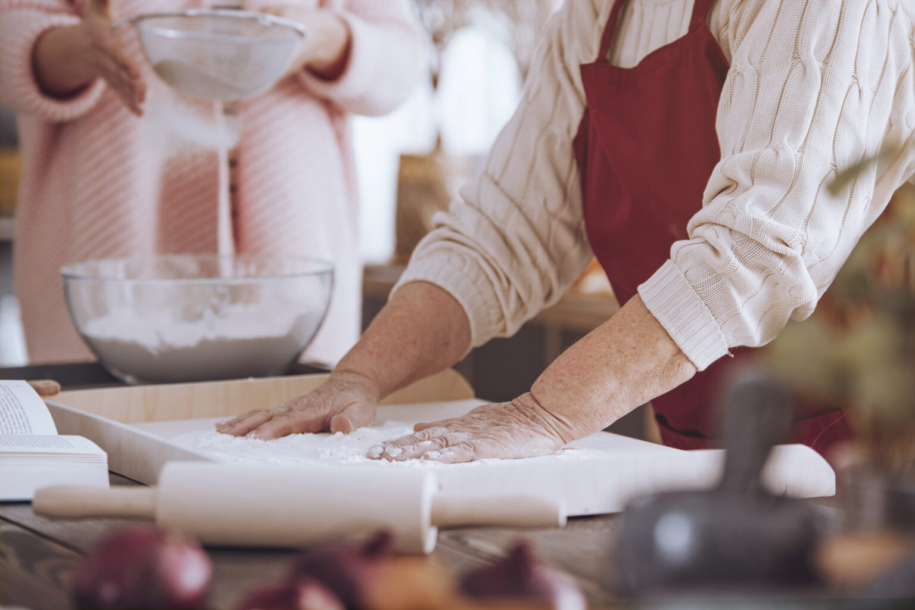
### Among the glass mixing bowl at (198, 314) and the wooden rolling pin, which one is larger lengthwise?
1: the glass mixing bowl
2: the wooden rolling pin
2

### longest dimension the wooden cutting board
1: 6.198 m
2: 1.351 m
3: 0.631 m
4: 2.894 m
3

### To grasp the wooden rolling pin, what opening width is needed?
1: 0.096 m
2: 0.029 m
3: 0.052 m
3

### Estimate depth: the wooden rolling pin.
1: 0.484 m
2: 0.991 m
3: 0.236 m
2

